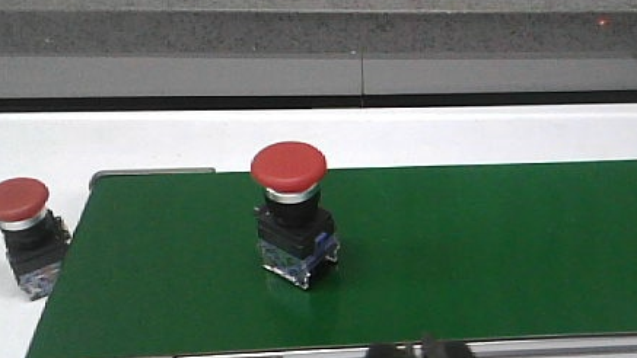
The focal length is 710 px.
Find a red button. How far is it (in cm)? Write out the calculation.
Location: (286, 168)
Endpoints: (251, 167), (325, 167)
Size in the image = 325 - 251 = 74 px
Physical size ≈ 3.7 cm
Depth = focal length · physical size / size in the image = 710 · 3.7 / 74 = 35.5 cm
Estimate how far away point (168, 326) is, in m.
0.374
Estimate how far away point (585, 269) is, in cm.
41.4
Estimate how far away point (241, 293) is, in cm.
39.3
